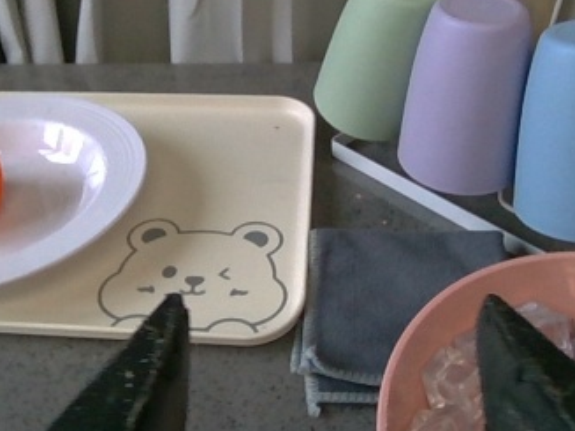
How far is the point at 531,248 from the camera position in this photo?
0.44 meters

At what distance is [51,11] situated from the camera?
65.9cm

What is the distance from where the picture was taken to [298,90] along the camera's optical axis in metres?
0.64

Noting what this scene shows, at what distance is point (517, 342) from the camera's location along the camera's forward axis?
0.09 metres

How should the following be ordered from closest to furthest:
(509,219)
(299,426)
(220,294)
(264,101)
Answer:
(299,426) < (220,294) < (509,219) < (264,101)

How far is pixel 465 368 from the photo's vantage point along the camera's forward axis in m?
0.29

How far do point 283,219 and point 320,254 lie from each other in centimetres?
5.8

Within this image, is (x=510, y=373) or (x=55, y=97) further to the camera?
(x=55, y=97)

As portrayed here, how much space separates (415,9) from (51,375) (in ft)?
0.95

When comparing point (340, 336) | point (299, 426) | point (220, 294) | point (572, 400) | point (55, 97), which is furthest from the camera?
point (55, 97)

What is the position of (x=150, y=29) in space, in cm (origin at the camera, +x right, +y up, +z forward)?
(-13.5, 18.4, 67.6)

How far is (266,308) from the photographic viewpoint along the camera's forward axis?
1.367ft

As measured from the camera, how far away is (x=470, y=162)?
1.319 feet

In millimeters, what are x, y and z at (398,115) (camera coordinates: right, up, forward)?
(72, 65, 451)

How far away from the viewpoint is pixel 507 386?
0.09 metres

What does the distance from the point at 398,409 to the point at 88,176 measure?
321mm

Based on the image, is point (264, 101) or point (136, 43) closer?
point (264, 101)

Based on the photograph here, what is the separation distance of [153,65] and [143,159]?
0.22m

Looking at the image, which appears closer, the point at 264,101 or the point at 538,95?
the point at 538,95

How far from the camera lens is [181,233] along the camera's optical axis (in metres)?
0.47

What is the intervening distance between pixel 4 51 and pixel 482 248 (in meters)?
0.52

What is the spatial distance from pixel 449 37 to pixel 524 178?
0.09 m

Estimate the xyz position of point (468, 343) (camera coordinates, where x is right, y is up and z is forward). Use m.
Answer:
(0.076, -0.054, 0.301)
